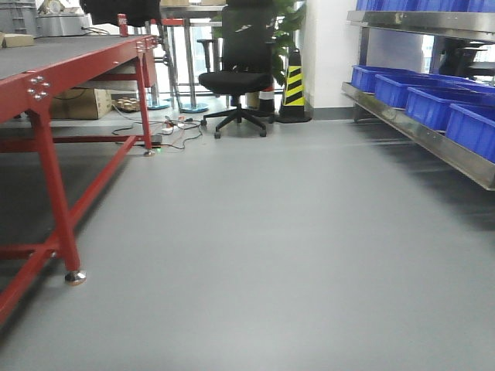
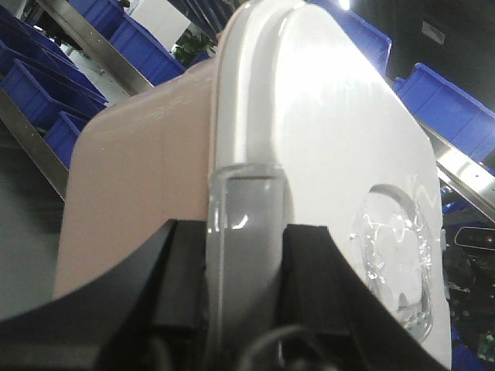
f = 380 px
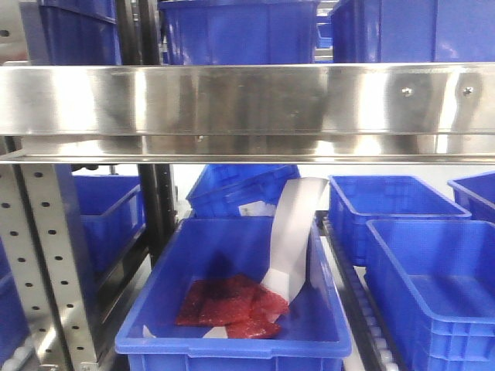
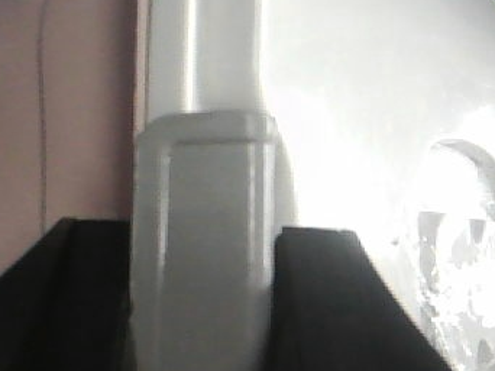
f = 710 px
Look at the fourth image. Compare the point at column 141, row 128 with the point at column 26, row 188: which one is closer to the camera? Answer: the point at column 141, row 128
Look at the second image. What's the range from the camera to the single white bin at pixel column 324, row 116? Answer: 14.8 cm
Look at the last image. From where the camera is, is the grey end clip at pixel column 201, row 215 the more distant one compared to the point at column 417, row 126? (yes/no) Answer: no
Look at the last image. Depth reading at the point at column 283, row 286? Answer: 9.7 cm
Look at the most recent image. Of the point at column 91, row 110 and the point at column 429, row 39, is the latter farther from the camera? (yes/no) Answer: yes
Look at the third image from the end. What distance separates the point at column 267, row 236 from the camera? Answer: 10.5 cm
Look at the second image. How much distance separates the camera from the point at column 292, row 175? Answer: 13.1 cm
